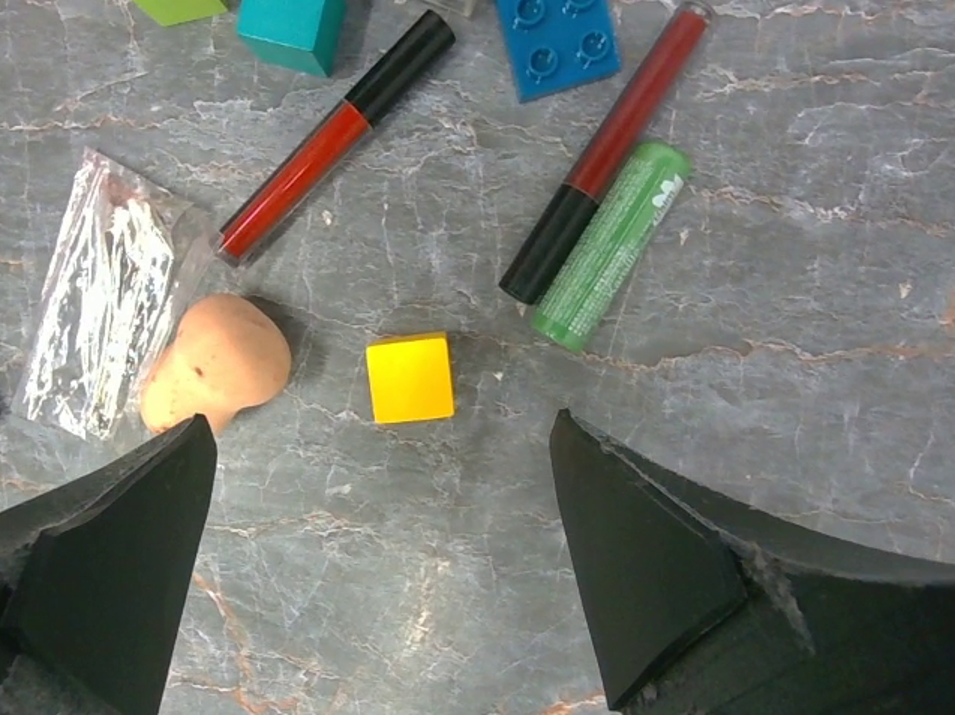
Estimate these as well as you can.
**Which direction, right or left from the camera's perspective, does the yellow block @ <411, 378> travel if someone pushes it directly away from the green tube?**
left

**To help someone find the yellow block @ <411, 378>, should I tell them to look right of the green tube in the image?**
no

